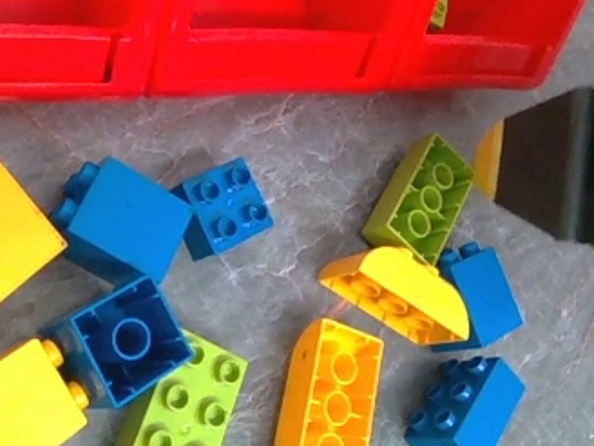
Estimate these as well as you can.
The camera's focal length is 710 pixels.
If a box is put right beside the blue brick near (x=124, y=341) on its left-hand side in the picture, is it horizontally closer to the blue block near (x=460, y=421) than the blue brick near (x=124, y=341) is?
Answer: No.
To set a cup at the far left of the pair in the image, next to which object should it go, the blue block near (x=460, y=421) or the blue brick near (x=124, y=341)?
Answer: The blue brick.
